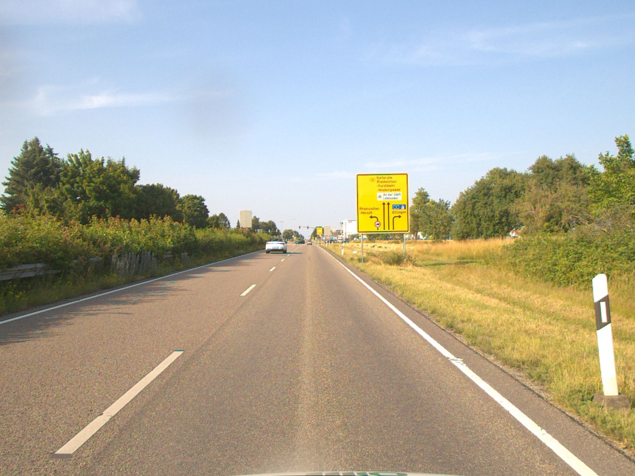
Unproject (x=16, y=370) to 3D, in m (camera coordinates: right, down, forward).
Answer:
(-3.42, 1.43, 7.30)

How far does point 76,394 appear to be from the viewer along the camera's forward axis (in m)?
6.18

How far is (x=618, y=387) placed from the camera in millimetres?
5927

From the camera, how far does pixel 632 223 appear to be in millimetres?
24118

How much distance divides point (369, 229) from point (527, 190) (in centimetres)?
4798

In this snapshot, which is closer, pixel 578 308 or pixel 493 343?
pixel 493 343

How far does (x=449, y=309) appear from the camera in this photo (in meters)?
13.6

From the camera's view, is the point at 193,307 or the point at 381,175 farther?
the point at 381,175

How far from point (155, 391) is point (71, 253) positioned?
1174 centimetres

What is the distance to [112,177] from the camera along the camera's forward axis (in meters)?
79.2

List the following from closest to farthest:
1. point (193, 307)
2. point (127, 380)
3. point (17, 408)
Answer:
point (17, 408) < point (127, 380) < point (193, 307)

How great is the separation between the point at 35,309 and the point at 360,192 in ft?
82.0

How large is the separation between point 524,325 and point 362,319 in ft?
9.46

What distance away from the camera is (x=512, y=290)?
65.0ft

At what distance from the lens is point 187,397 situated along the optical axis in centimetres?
615

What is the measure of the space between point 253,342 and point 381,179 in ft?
91.5

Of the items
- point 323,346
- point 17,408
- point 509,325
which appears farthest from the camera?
point 509,325

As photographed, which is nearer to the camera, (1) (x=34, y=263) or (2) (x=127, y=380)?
(2) (x=127, y=380)

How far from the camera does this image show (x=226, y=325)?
36.4ft

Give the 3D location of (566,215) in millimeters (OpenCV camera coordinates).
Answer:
(27038, -2277, 69369)

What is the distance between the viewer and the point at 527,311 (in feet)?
46.4

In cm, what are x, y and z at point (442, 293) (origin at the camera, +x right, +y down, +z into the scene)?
(337, 143, 1723)

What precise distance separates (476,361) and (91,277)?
540 inches
